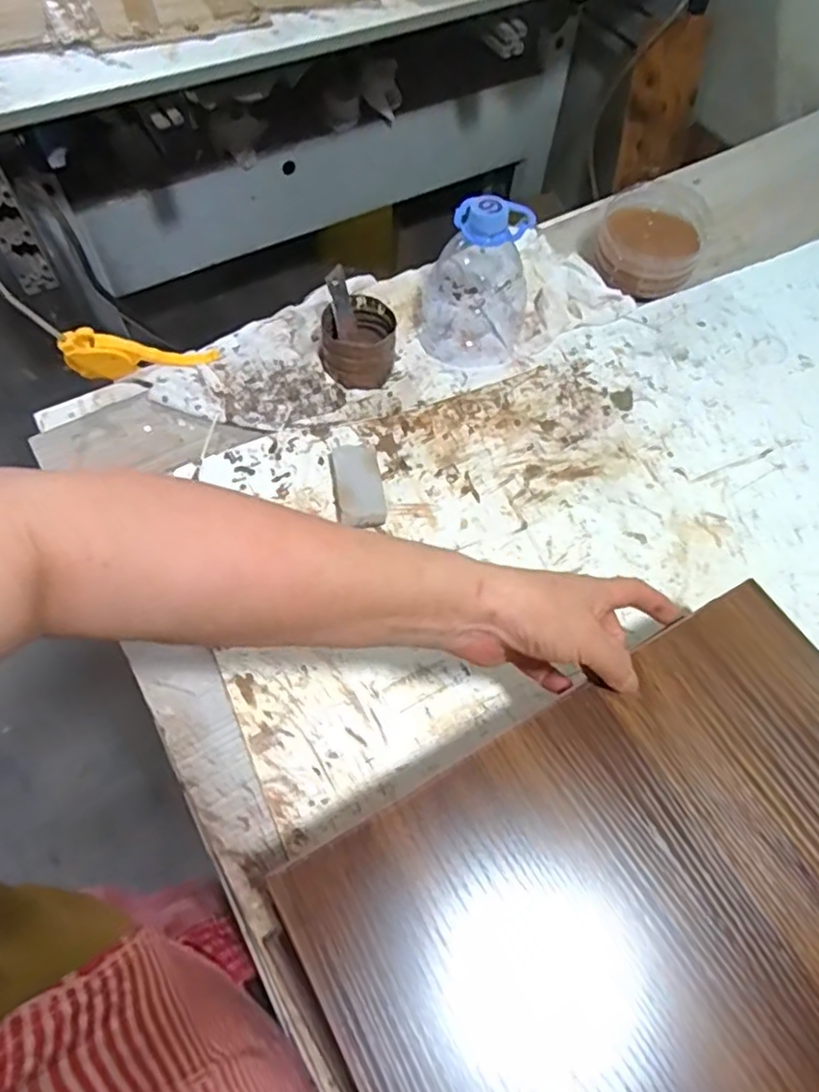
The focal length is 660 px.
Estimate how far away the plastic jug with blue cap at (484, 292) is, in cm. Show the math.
Opposite edges: (486, 195), (464, 368)
Physical size ≈ 15.3 cm
Size in the image = √((486 − 464)² + (368 − 195)²) = 174 px
Depth = focal length × physical size / size in the image = 660 × 15.3 / 174 = 58.0 cm
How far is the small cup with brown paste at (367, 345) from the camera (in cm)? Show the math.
Opposite edges: (357, 294), (357, 390)
Physical size ≈ 8.5 cm
Size in the image = 390 − 294 = 96 px
Depth = focal length × physical size / size in the image = 660 × 8.5 / 96 = 58.4 cm
